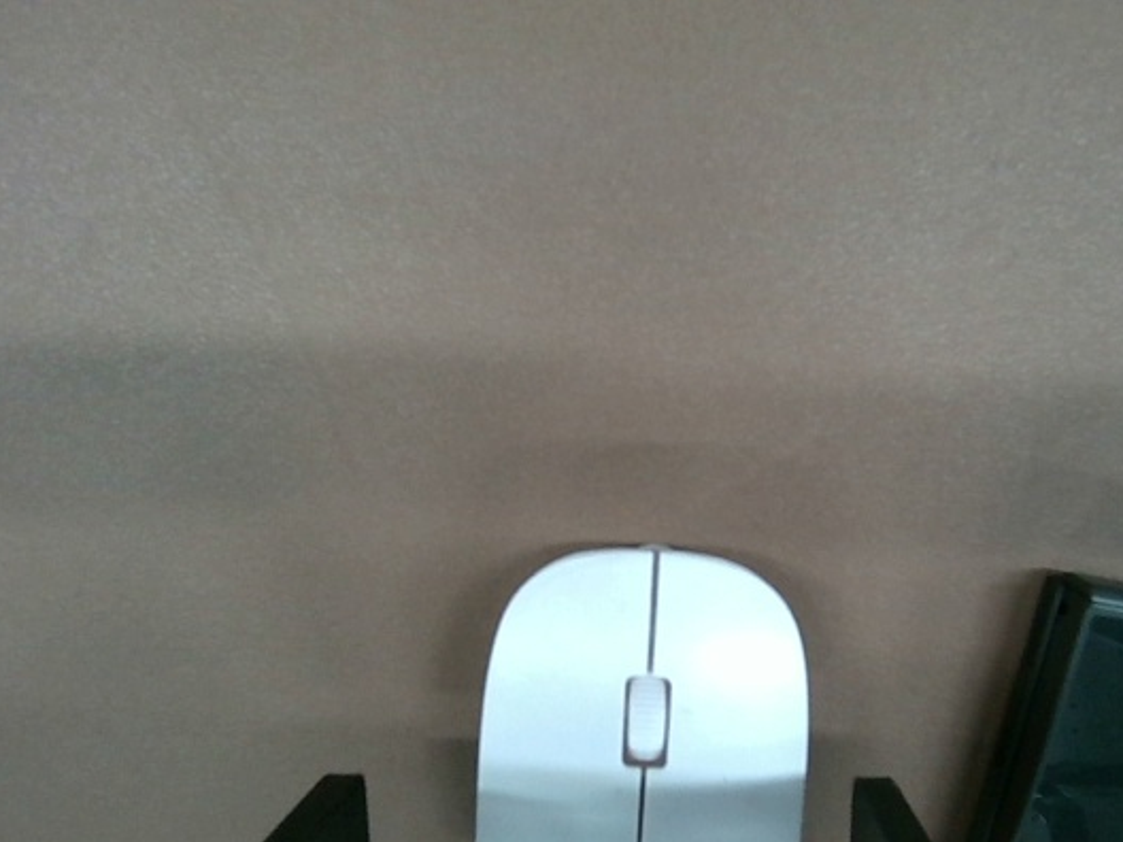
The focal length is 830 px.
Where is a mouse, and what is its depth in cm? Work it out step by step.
Pixel: (643, 762)
Opposite edges: (477, 779), (802, 785)
Size in pixels = sqrt((802 - 477)^2 + (785 - 779)^2) = 325 px
Real size ≈ 5.5 cm
Distance from the camera = focal length * real size / size in pixels = 830 * 5.5 / 325 = 14.0 cm
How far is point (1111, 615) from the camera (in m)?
0.146
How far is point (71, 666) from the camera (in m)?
0.157
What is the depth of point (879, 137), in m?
0.139
